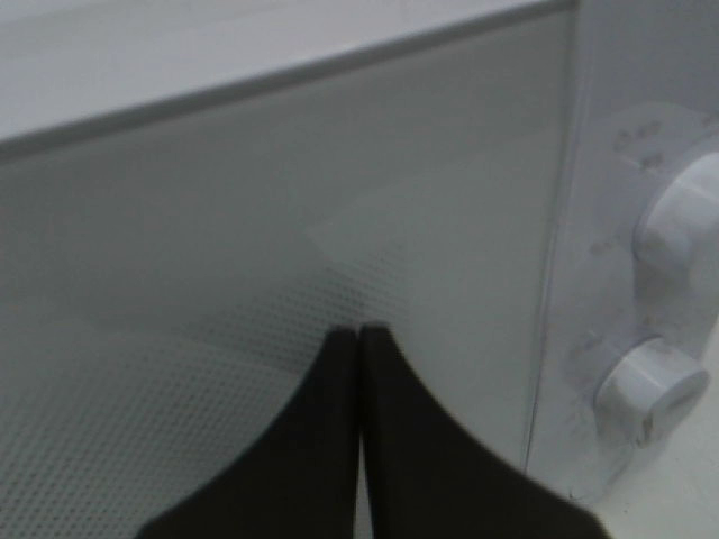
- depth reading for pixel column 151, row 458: 11.4cm.
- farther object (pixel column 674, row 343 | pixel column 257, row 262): Pixel column 674, row 343.
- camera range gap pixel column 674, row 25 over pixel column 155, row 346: 2.3cm.
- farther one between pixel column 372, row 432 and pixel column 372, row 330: Pixel column 372, row 330.
